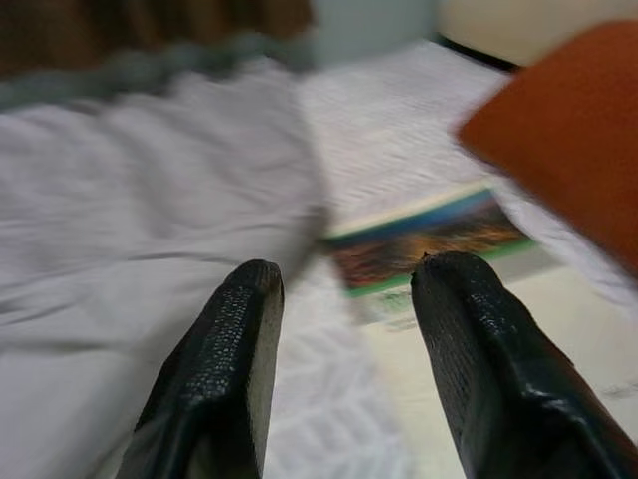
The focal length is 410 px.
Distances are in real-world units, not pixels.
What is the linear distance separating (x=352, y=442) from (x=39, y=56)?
1.003 meters

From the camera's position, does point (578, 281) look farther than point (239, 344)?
Yes

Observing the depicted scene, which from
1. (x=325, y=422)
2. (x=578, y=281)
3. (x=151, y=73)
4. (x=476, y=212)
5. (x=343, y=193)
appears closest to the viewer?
(x=325, y=422)

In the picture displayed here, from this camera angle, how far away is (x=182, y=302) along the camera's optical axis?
31.9 centimetres

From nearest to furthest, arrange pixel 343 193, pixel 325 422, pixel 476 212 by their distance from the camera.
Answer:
pixel 325 422
pixel 476 212
pixel 343 193

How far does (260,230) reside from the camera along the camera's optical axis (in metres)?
0.390

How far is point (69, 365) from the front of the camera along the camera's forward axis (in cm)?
28.2

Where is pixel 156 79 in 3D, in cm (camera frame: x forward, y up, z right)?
(92.1, 36.6, -38.2)

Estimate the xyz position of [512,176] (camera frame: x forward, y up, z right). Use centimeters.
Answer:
(47.7, 7.4, 22.5)

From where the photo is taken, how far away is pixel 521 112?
47.5 cm

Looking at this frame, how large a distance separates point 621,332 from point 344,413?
22.9 cm

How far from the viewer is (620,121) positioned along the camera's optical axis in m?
0.376

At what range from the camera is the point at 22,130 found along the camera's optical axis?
0.823 metres

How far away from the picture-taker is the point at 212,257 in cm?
35.9

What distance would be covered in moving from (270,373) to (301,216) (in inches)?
13.04

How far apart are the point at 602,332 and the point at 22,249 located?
0.618m

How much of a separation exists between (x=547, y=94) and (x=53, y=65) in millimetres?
899

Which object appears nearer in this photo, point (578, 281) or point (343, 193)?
point (578, 281)

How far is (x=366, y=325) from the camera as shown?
13.85 inches

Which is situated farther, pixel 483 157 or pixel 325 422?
pixel 483 157

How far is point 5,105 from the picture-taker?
0.899 meters

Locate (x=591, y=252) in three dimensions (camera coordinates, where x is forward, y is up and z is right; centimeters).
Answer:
(38.1, -1.3, 25.5)

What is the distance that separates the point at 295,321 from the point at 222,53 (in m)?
0.776
